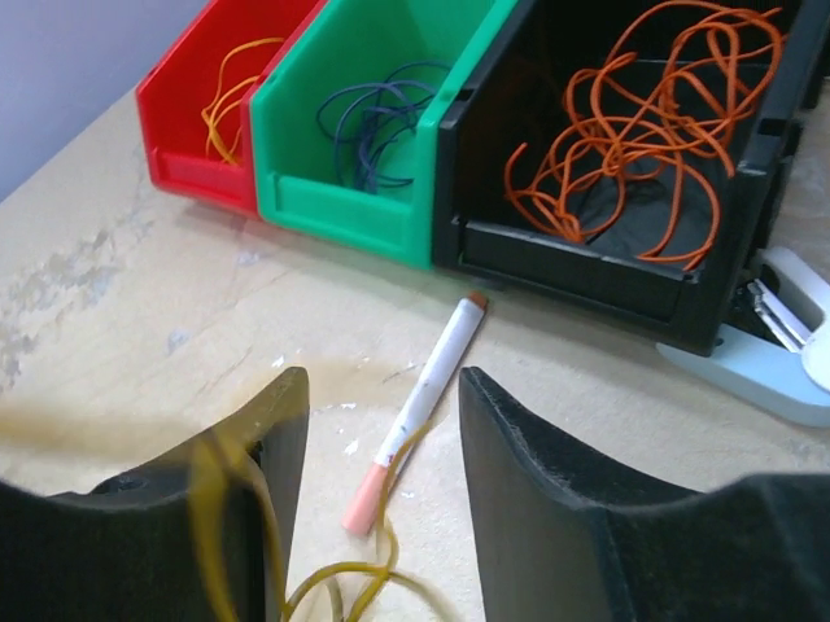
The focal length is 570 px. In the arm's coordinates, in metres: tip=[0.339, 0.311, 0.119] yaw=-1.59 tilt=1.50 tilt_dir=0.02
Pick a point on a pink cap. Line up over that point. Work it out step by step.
Pink cap: pixel (365, 500)
Where the gripper would land: (489, 492)
Error right in the picture ~ -0.052 m
Error up in the picture ~ 0.000 m
Picture right, in the arm's axes = (cos(yaw), sin(yaw)) = (cos(-1.59), sin(-1.59)) = (-0.019, -1.000)
Picture up, in the arm's axes = (-sin(yaw), cos(yaw)) = (1.000, -0.019)
Move = error right * picture right + error up * picture up = -0.052 * (-0.019, -1.000) + 0.000 * (1.000, -0.019) = (0.001, 0.052) m
New position = tip + move = (0.339, 0.311) + (0.001, 0.052) = (0.340, 0.363) m
Length of the move = sqrt(0.001**2 + 0.052**2) = 0.052 m
Lined up before moving (within 0.02 m)? 0.052 >= 0.02, so no
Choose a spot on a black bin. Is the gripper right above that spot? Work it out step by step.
Black bin: pixel (606, 266)
Where the gripper would land: (489, 492)
Error right in the picture ~ 0.064 m
Error up in the picture ~ 0.065 m
Picture right, in the arm's axes = (cos(yaw), sin(yaw)) = (cos(-1.59), sin(-1.59)) = (-0.019, -1.000)
Picture up, in the arm's axes = (-sin(yaw), cos(yaw)) = (1.000, -0.019)
Move = error right * picture right + error up * picture up = 0.064 * (-0.019, -1.000) + 0.065 * (1.000, -0.019) = (0.064, -0.065) m
New position = tip + move = (0.339, 0.311) + (0.064, -0.065) = (0.403, 0.246) m
Length of the move = sqrt(0.064**2 + (-0.065)**2) = 0.091 m
Lined up (within 0.02 m)? 0.091 >= 0.02, so no
